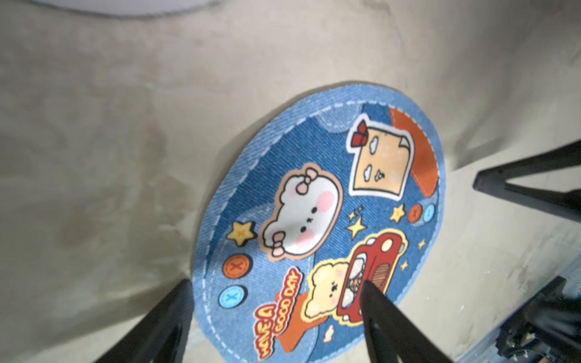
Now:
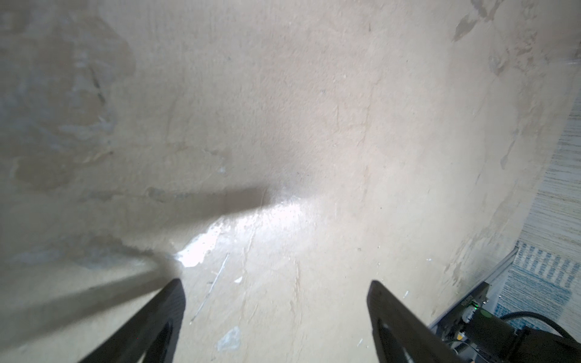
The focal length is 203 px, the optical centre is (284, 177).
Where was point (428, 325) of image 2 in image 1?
[489, 330]
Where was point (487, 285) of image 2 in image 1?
[563, 279]
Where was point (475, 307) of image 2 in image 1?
[546, 305]
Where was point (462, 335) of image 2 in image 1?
[531, 335]
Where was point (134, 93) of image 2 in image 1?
[196, 218]
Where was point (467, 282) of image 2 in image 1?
[537, 282]
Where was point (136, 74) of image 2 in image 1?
[196, 204]
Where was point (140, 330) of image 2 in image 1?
on the gripper
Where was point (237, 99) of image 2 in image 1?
[281, 193]
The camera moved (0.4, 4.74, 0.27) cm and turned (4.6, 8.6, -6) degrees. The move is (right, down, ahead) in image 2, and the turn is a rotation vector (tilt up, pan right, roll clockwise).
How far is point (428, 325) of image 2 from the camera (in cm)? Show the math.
Same point in image 1: (489, 330)
Lens distortion: small, but non-square pixels can throw off triangulation
Depth by eye ≈ 31.1 cm
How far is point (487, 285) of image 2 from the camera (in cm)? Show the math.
Same point in image 1: (563, 279)
Lens distortion: small, but non-square pixels can throw off triangulation
Depth by eye ≈ 42.0 cm
